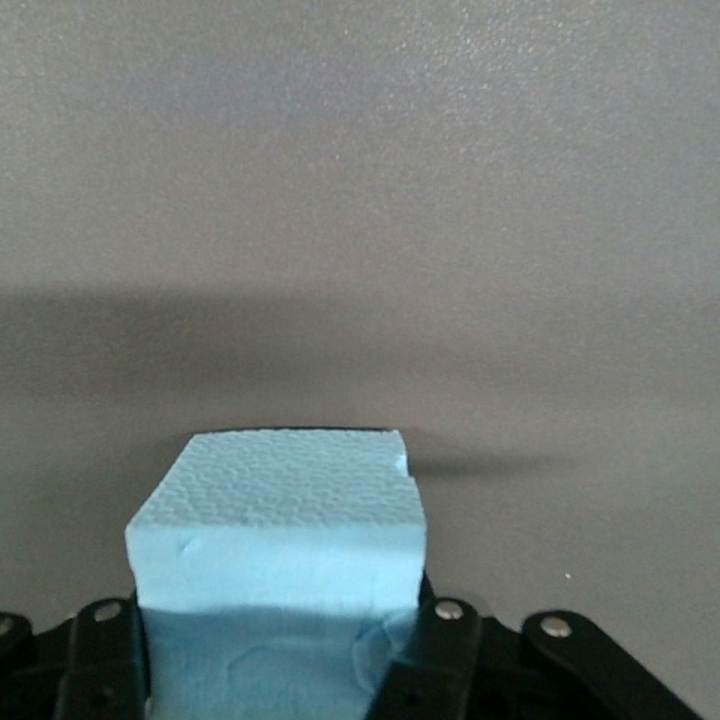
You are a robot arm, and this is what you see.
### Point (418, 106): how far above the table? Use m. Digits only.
0.00

